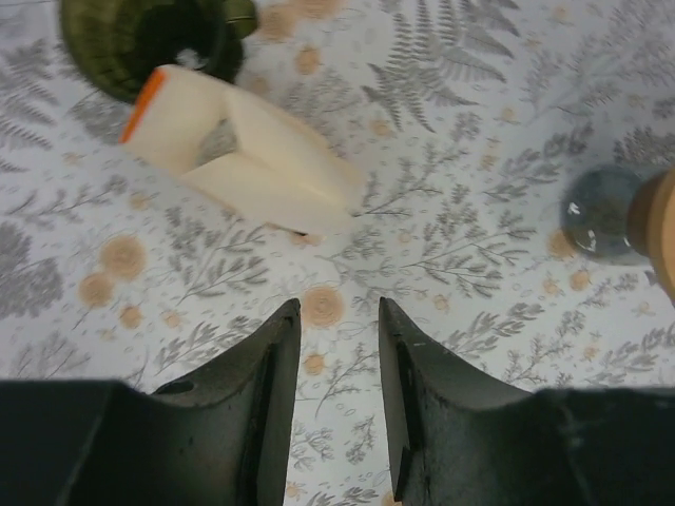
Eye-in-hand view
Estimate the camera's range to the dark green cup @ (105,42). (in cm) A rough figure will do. roughly 29 cm
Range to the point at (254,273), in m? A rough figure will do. roughly 0.37 m
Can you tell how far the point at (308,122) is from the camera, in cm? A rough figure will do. roughly 35 cm
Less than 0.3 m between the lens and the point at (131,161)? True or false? false
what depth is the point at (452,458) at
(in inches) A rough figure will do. roughly 2 in
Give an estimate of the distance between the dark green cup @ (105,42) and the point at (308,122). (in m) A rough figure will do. roughly 0.16 m
